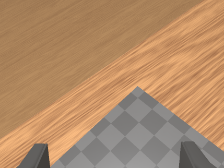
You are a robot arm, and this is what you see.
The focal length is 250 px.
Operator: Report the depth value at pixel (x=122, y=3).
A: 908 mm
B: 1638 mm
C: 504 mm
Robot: B: 1638 mm
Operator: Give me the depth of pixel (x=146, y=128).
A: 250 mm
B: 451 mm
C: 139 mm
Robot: B: 451 mm
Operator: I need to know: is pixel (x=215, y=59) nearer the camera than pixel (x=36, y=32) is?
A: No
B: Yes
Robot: B: Yes
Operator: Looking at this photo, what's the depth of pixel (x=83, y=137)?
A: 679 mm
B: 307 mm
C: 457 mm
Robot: C: 457 mm
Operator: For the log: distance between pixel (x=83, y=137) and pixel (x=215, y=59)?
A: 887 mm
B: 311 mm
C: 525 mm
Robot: B: 311 mm
